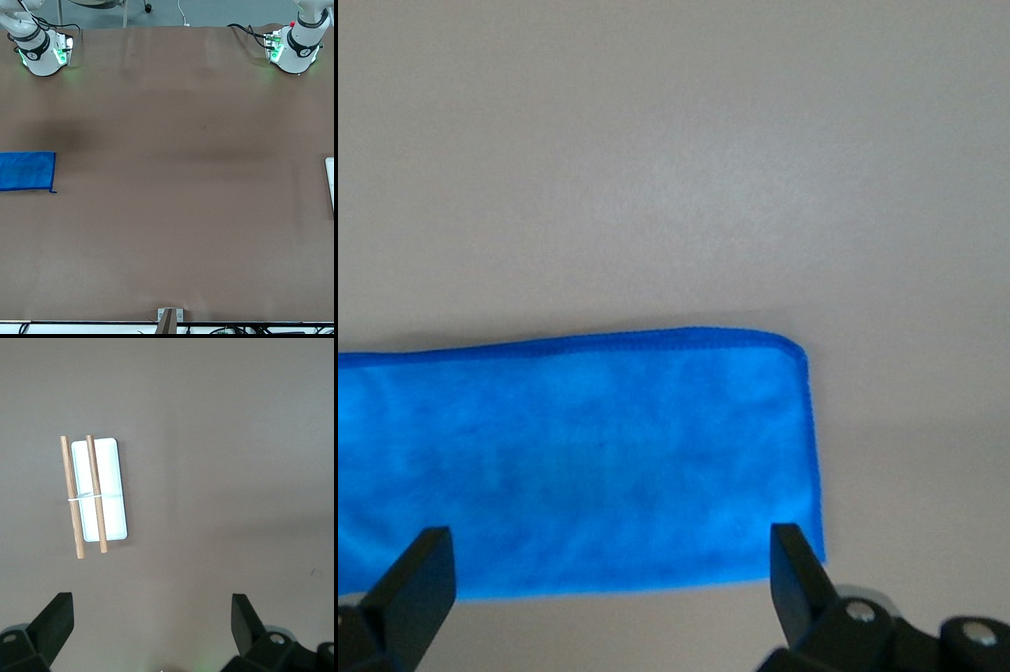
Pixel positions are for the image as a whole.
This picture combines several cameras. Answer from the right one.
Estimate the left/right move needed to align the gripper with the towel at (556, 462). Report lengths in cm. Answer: left: 4.1 cm
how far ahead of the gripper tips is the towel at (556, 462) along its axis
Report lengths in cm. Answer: 14.6 cm
